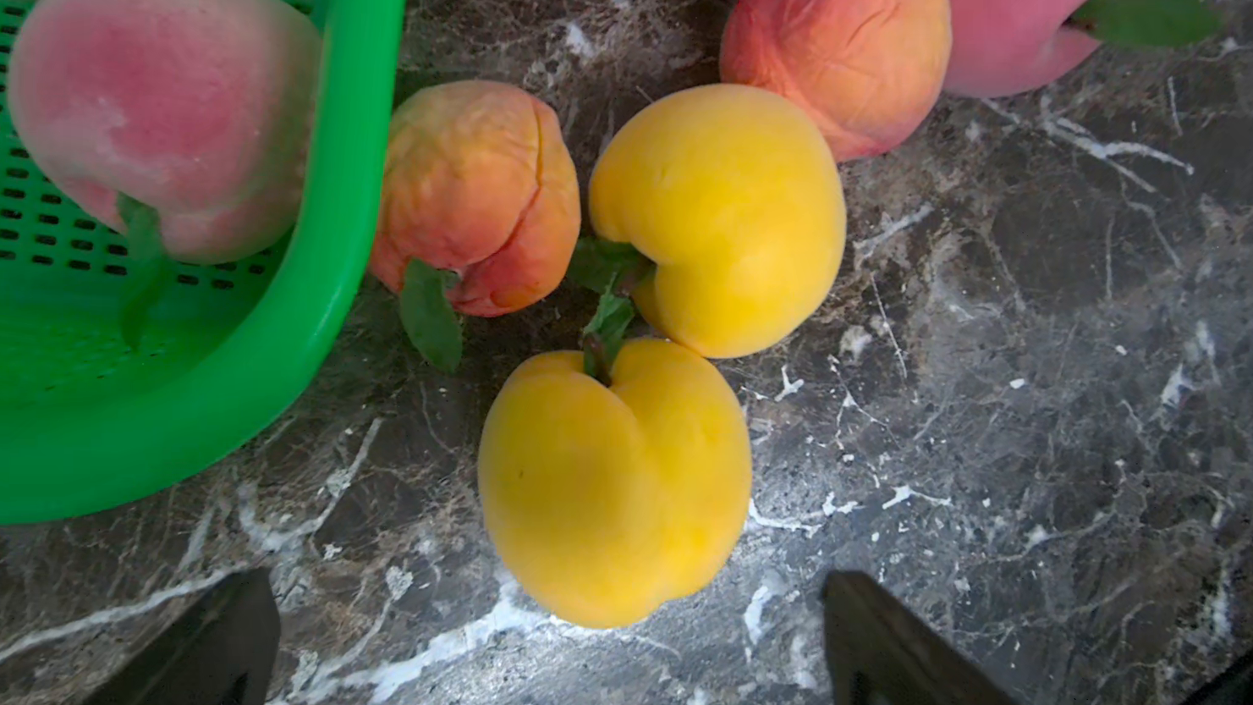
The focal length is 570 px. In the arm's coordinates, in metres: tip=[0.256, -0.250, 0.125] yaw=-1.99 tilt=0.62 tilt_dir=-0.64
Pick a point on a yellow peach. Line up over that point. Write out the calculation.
Yellow peach: pixel (612, 481)
Spot straight below the gripper: (514, 515)
Offset right in the picture ~ 0.025 m
Offset up in the picture ~ 0.009 m
Picture right, in the arm's axes = (cos(yaw), sin(yaw)) = (cos(-1.99), sin(-1.99)) = (-0.407, -0.913)
Picture up, in the arm's axes = (-sin(yaw), cos(yaw)) = (0.913, -0.407)
Move = offset right * picture right + offset up * picture up = 0.025 * (-0.407, -0.913) + 0.009 * (0.913, -0.407) = (-0.002, -0.026) m
Goal = tip + move = (0.256, -0.250) + (-0.002, -0.026) = (0.254, -0.276) m
Distance to move = sqrt((-0.002)**2 + (-0.026)**2) = 0.026 m
Lined up before moving (within 0.02 m)? 0.026 >= 0.02, so no
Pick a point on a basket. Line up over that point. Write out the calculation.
Basket: pixel (2, 456)
Spot straight below the gripper: (514, 515)
Offset right in the picture ~ -0.099 m
Offset up in the picture ~ 0.021 m
Picture right, in the arm's axes = (cos(yaw), sin(yaw)) = (cos(-1.99), sin(-1.99)) = (-0.407, -0.913)
Picture up, in the arm's axes = (-sin(yaw), cos(yaw)) = (0.913, -0.407)
Move = offset right * picture right + offset up * picture up = -0.099 * (-0.407, -0.913) + 0.021 * (0.913, -0.407) = (0.059, 0.082) m
Goal = tip + move = (0.256, -0.250) + (0.059, 0.082) = (0.315, -0.168) m
Distance to move = sqrt(0.059**2 + 0.082**2) = 0.101 m
Lined up before moving (within 0.02 m)? 0.101 >= 0.02, so no
